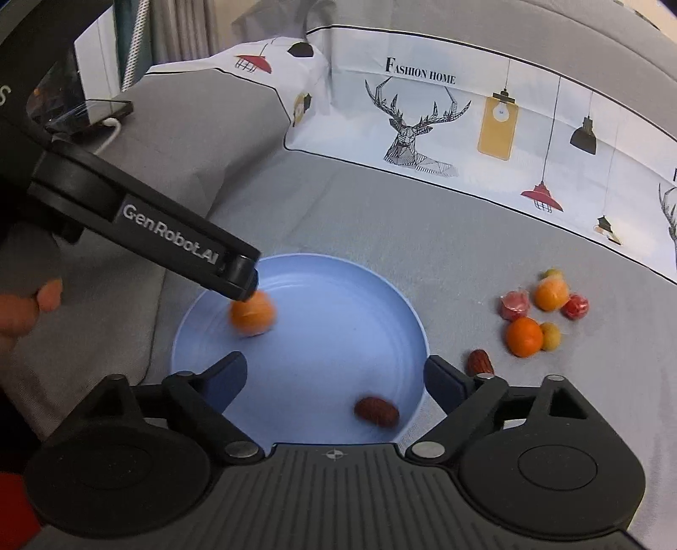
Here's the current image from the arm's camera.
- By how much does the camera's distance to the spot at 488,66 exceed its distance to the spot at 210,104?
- The depth of the spot at 488,66 exceeds that of the spot at 210,104 by 8.8cm.
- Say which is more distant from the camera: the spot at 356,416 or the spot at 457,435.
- Between the spot at 457,435 and the spot at 356,416, the one that lies farther from the camera is the spot at 356,416.
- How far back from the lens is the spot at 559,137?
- The camera sees the spot at 559,137 at a depth of 41.3cm.
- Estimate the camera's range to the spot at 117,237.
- From the lens, the spot at 117,237 is about 7.5cm away.
